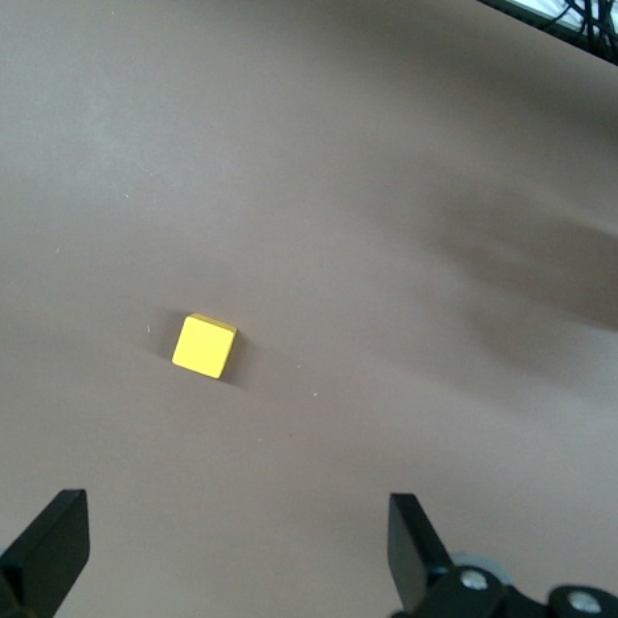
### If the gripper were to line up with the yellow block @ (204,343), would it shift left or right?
Left

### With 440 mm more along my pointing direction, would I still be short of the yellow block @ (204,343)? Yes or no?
No

